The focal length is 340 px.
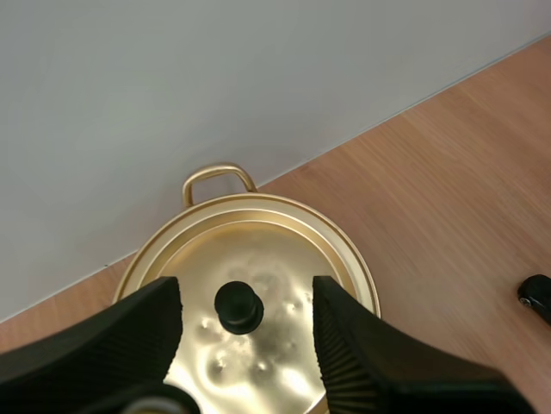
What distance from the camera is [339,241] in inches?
9.11

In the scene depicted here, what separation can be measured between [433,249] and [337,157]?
0.429 feet

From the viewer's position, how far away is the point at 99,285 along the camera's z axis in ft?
0.99

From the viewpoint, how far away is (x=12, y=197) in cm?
20.1

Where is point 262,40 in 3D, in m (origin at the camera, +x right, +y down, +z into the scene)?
(-0.012, -0.103, 0.208)

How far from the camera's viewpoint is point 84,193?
0.751 ft

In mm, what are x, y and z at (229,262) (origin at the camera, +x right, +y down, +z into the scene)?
(-35, 38, 228)

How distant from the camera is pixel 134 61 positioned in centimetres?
17.6

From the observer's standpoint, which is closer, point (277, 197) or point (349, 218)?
point (277, 197)

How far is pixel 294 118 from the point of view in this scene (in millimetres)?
287

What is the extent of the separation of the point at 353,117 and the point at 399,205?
0.10 metres

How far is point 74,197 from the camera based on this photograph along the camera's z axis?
0.742 ft

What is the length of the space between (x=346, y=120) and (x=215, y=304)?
22.4cm

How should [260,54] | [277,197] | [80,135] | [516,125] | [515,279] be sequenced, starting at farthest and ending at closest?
1. [516,125]
2. [515,279]
3. [277,197]
4. [260,54]
5. [80,135]

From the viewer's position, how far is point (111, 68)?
17.2cm

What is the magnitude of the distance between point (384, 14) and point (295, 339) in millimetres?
237

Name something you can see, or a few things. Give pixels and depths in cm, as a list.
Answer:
- black knob (238, 307): 19.2 cm
- lid (268, 250): 23.2 cm

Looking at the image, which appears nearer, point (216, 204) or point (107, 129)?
point (107, 129)
